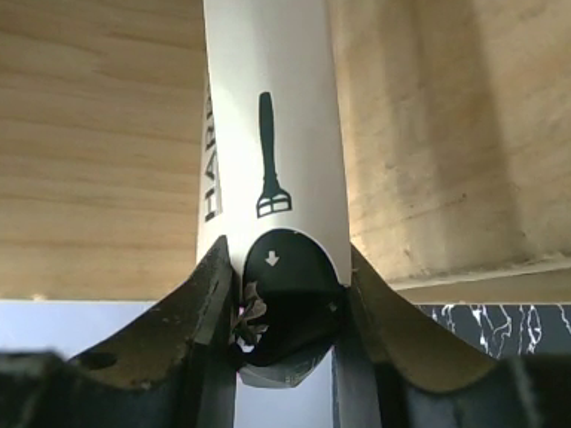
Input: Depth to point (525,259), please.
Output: about 13.4 cm
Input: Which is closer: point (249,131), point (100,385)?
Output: point (100,385)
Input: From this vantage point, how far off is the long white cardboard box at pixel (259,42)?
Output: about 12.7 cm
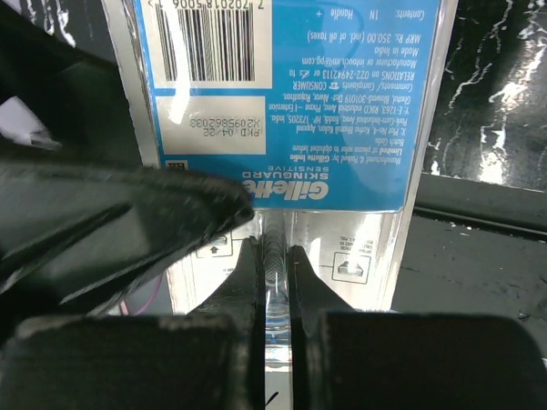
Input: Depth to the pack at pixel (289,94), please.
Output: about 10.1 cm
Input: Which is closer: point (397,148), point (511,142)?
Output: point (397,148)
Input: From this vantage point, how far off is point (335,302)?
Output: about 8.6 cm
